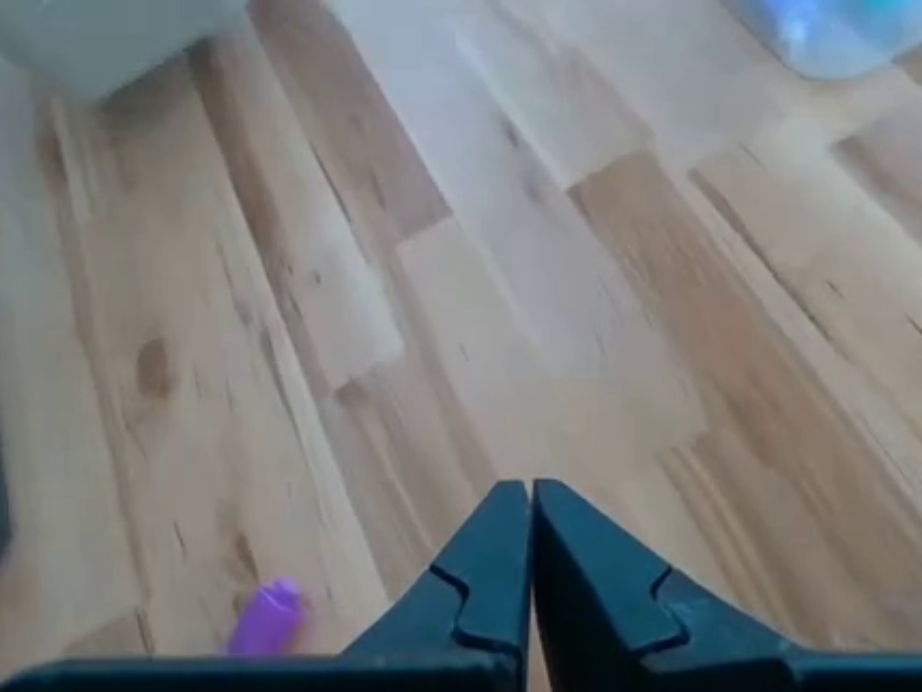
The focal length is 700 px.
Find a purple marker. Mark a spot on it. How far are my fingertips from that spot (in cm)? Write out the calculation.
Where the fingertips would meet: at (536, 507), depth ≈ 10.9 cm
Purple marker: at (276, 611), depth ≈ 24.1 cm
Forward = object depth - fingertip depth = 24.1 - 10.9 = 13.2 cm
Right of the fingertips ≈ -7.7 cm
Down from the fingertips ≈ 5.9 cm
Distance = √(forward² + right² + down²) = √(13.2² + (-7.7)² + 5.9²) = 16.4 cm
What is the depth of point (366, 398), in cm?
27.8
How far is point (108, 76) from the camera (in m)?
0.346
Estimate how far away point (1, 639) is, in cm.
28.3
